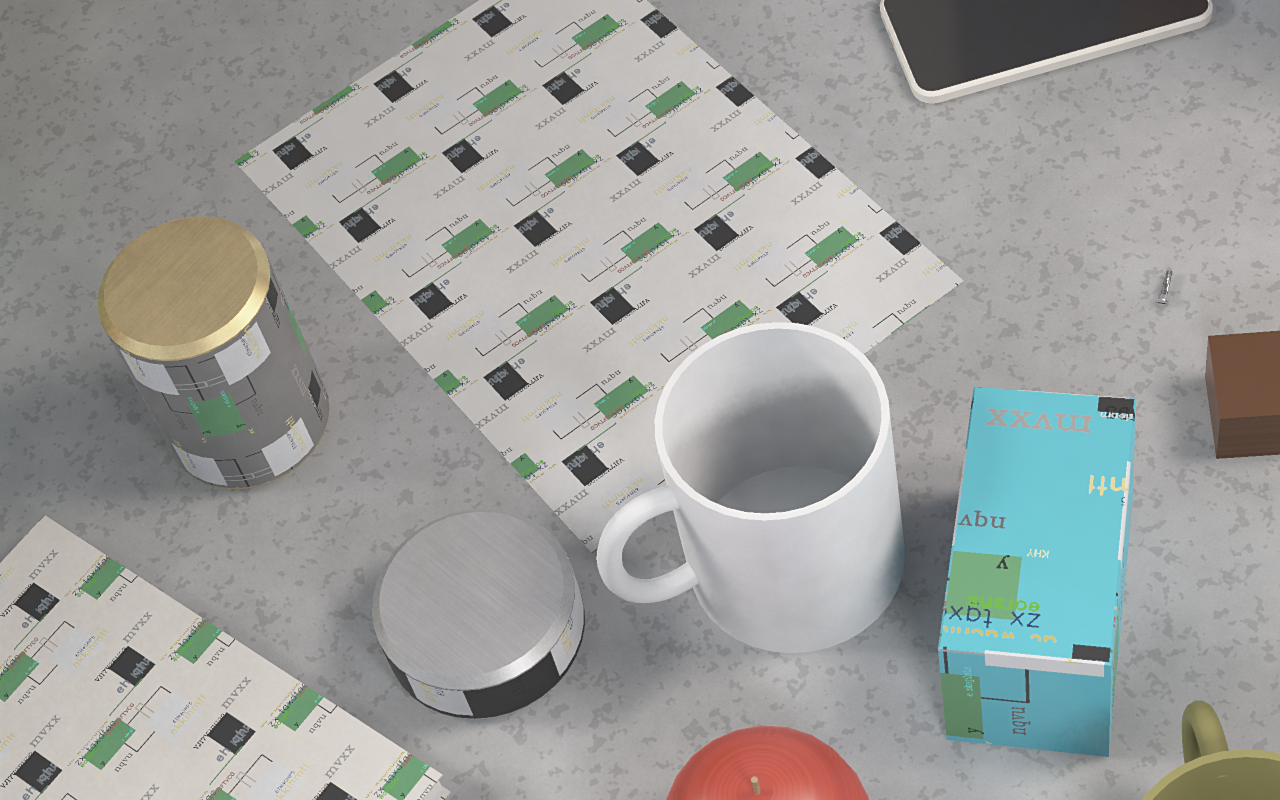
The mug at (x=773, y=455) lies at a distance from the spot at pixel (x=225, y=504) of about 24.6 cm.
The spot at pixel (x=288, y=711) sits 102.8 cm from the camera.
From the lens, the mug at (x=773, y=455) is about 106.5 cm away.
A string stretched from the can at (x=215, y=351) to the box at (x=1038, y=571) would measure 34.6 cm.
In the real scene, the spot at pixel (x=574, y=465) and the spot at pixel (x=186, y=454) are separated by 17.0 cm, point to point.
Seen from the camera, the spot at pixel (x=225, y=504) lies further off than the box at (x=1038, y=571) by about 16.7 cm.
